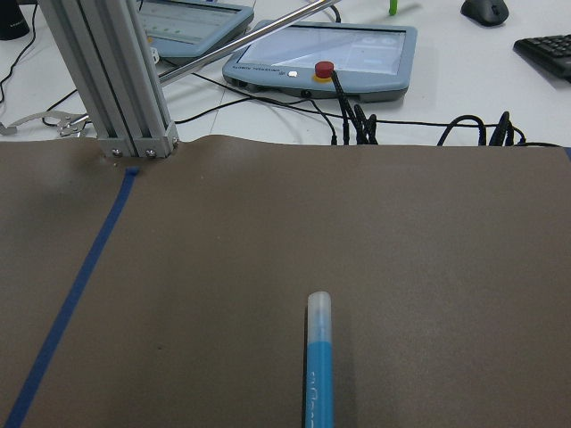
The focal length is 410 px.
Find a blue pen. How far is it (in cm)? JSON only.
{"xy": [319, 366], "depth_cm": 24.3}
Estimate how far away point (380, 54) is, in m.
0.67
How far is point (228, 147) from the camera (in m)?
0.40
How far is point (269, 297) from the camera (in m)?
0.29
